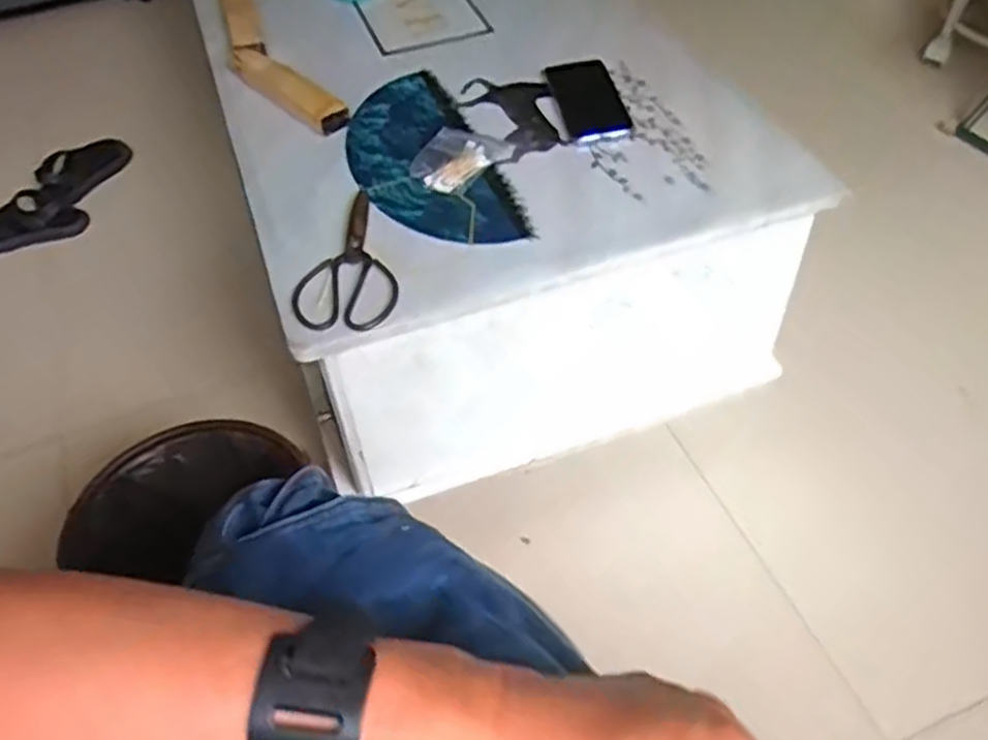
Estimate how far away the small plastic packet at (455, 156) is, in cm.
92.3
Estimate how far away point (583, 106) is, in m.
0.980
